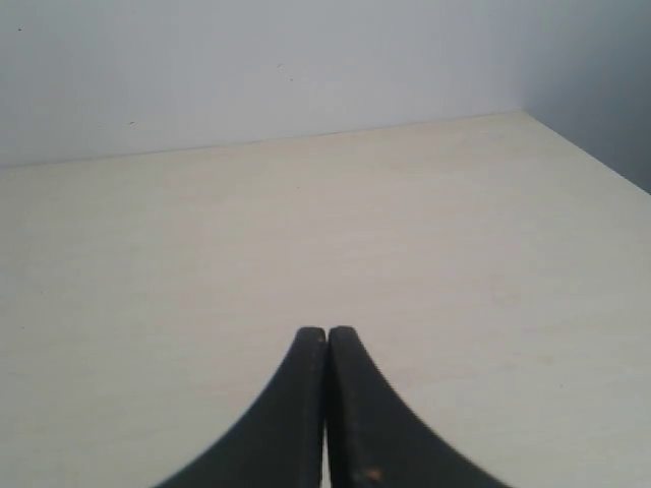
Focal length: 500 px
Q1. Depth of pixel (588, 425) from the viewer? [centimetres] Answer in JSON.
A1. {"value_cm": 31.0}

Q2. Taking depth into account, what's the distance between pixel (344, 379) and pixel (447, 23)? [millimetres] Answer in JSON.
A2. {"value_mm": 608}

